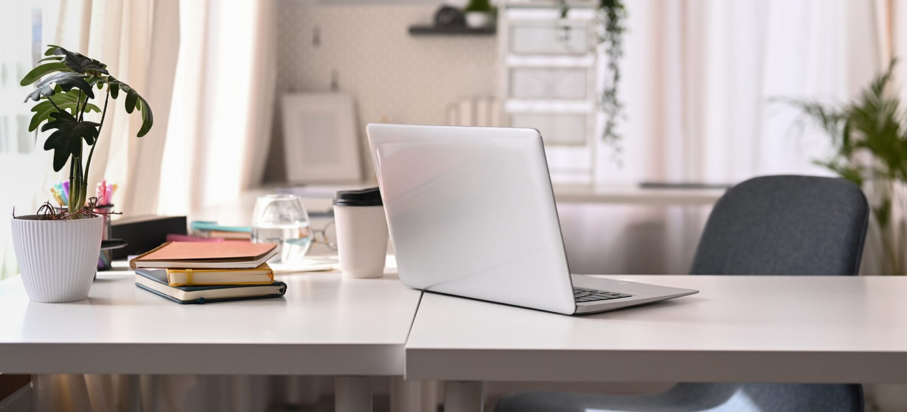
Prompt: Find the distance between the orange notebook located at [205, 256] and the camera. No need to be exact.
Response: ~1.6m

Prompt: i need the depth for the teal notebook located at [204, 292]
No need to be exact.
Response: ~1.5m

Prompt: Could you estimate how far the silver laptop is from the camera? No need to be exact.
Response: ~1.5m

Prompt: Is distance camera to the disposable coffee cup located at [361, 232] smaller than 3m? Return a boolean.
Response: True

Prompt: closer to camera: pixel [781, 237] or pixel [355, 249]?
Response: Pixel [355, 249]

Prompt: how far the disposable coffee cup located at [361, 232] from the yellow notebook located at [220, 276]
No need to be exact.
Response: ~0.2m

